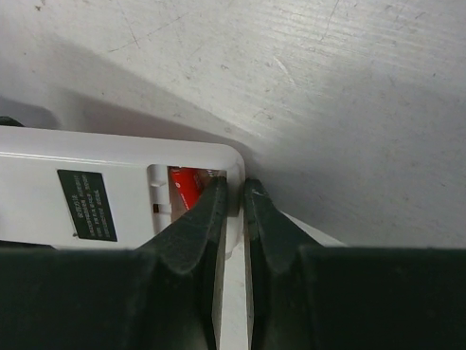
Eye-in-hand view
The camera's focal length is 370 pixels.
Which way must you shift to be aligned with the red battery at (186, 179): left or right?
left

